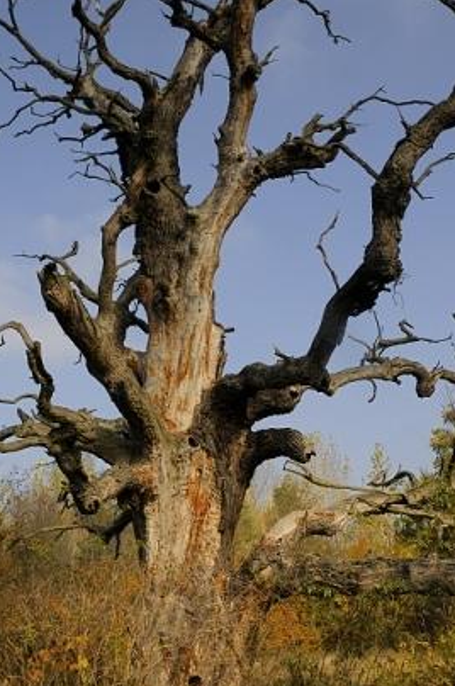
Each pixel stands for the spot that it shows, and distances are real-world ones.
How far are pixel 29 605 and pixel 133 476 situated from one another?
2.04 m

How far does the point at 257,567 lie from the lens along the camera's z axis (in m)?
13.8

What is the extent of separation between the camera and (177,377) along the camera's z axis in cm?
1451

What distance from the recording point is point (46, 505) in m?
46.5

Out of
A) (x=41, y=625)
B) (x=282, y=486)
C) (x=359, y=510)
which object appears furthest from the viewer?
(x=282, y=486)

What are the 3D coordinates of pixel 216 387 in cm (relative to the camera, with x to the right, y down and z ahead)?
(-15, 59, 1409)

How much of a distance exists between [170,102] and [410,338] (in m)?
4.93

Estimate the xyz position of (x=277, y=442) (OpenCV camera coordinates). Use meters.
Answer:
(0.67, 1.32, 14.38)

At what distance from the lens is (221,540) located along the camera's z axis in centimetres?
1396

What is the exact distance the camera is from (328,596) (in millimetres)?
13840

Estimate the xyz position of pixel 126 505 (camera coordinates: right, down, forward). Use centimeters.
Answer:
(-135, 216, 1433)

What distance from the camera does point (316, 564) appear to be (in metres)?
13.9

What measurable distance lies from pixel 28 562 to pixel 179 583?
918 centimetres

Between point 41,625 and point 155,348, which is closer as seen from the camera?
point 41,625

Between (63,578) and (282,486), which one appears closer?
(63,578)

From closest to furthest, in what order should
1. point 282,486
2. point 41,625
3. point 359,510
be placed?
point 41,625
point 359,510
point 282,486

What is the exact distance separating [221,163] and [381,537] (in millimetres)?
14086

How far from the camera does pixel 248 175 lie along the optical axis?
50.5 feet

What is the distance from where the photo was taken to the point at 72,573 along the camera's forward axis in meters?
13.3

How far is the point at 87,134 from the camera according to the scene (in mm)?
16246

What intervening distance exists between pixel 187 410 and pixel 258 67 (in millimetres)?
5061

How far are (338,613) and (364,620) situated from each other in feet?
1.53

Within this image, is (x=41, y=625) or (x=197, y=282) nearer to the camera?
(x=41, y=625)
